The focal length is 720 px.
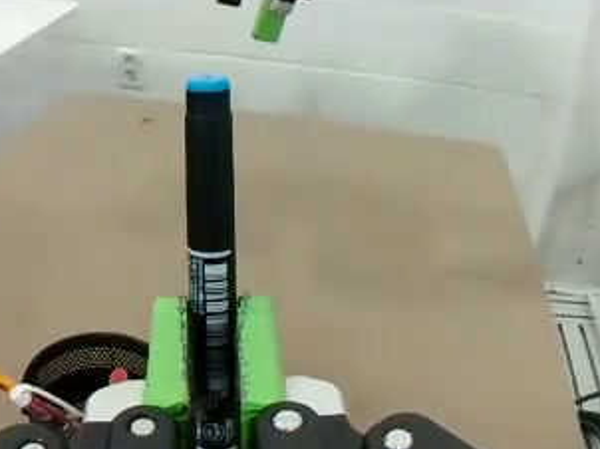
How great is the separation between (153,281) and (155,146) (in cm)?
25.5

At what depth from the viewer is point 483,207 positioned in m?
0.76

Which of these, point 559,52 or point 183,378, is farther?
point 559,52

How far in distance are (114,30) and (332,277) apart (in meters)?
1.43

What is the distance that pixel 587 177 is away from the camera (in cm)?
182.6

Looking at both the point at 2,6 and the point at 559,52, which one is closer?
the point at 2,6

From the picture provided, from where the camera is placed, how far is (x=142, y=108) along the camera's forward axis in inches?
34.95

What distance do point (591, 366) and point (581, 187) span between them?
3.885 feet

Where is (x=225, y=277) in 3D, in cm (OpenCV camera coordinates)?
(-1.3, 0.9, 12.6)

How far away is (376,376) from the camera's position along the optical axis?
0.53 meters

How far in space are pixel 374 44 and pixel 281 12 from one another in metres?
1.27

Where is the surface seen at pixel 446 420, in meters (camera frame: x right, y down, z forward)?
(0.106, 0.139, 0.495)

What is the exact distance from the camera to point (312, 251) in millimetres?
658

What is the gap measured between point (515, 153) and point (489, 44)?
0.990 ft

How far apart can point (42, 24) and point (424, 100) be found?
1003 millimetres

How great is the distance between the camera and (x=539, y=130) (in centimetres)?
179.2

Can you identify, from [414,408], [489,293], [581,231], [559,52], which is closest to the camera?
[414,408]

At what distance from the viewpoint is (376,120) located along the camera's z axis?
1855 millimetres

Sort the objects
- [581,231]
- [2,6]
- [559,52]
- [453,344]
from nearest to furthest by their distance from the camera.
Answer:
[453,344], [2,6], [559,52], [581,231]

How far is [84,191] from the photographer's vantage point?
70.7 centimetres

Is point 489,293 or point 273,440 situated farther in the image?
point 489,293

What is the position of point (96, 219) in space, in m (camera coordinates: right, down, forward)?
(-0.193, -0.003, 0.668)

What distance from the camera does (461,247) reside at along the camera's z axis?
689 mm
